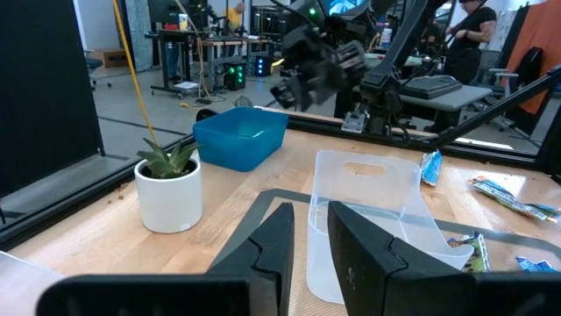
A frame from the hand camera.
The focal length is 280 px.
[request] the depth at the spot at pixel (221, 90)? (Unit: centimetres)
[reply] 371.9 cm
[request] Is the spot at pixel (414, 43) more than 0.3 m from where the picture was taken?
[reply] yep
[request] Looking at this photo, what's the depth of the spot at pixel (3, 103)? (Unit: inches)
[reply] 56.6 in
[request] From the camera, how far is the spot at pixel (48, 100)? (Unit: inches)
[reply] 64.5 in
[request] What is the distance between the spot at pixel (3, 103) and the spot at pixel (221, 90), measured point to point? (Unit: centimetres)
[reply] 244.4 cm
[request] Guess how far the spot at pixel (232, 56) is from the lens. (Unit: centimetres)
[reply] 365.9 cm
